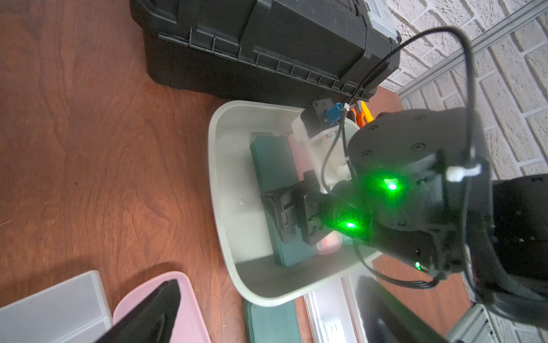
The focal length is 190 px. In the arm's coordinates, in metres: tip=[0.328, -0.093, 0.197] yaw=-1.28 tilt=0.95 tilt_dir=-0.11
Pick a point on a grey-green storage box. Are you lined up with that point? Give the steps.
Grey-green storage box: pixel (214, 166)
Going straight down, the gripper lands at: (199, 269)
Gap right in the image ≈ -0.008 m (measured parallel to the ground, though from here the point appears right of the landing spot)
Gap up in the image ≈ 0.108 m
Image right, in the arm's axes = (cos(yaw), sin(yaw)) = (cos(-1.28), sin(-1.28)) = (0.287, -0.958)
Image up, in the arm's axes = (-sin(yaw), cos(yaw)) = (0.958, 0.287)
Move = gap right × image right + gap up × image up = -0.008 × (0.287, -0.958) + 0.108 × (0.958, 0.287) = (0.101, 0.039) m
New position = tip + move = (0.328, -0.093) + (0.101, 0.039) = (0.429, -0.054) m
Distance to move = √(0.101² + 0.039²) = 0.108 m
Lined up (within 0.02 m)? 0.108 ≥ 0.02, so no
